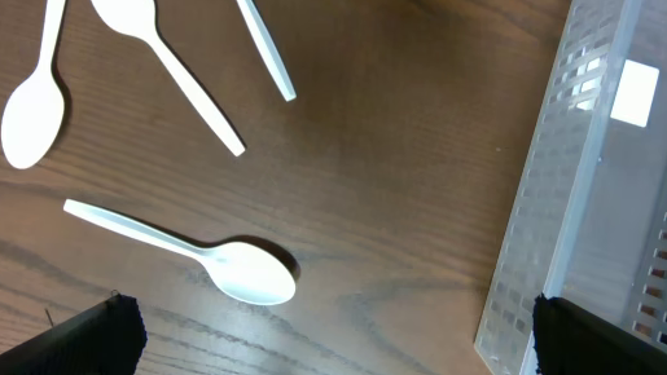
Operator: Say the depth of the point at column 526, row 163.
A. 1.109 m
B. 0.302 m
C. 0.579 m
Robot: B
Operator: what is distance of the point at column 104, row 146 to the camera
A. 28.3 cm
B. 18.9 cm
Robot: A
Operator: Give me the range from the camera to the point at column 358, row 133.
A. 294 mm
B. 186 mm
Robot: A
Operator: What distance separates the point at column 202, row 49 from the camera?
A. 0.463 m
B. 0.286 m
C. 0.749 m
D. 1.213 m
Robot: B
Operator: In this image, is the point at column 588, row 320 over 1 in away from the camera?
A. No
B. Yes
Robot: B
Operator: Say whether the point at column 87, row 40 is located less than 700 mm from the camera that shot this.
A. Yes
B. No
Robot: A
